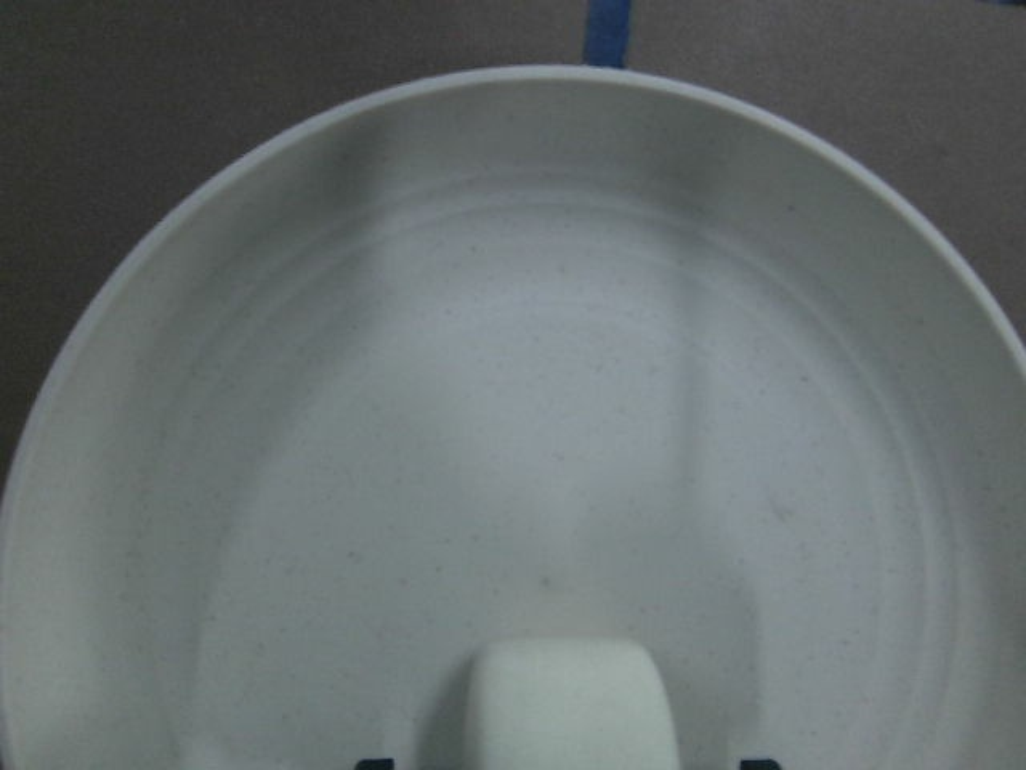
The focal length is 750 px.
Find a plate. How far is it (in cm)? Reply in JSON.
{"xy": [529, 400], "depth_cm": 16.4}
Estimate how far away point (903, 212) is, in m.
0.154
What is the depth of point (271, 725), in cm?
16.0
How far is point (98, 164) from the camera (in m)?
0.165
